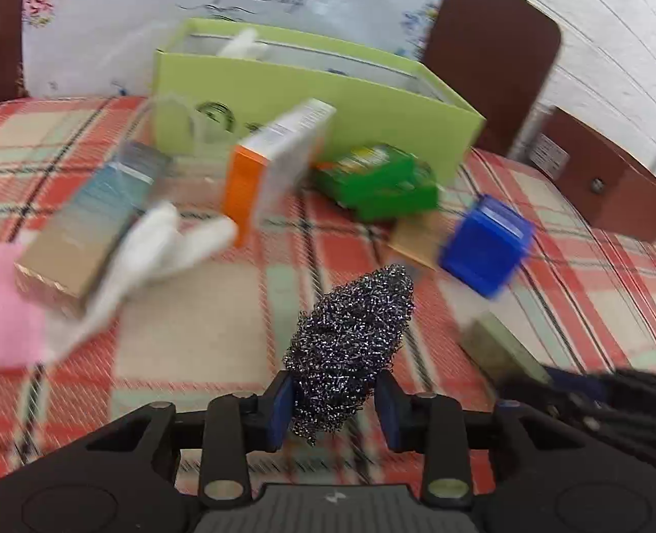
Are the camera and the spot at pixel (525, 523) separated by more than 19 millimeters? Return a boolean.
True
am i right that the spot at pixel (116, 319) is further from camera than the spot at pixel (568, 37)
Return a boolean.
False
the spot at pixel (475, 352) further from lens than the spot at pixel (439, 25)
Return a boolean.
False
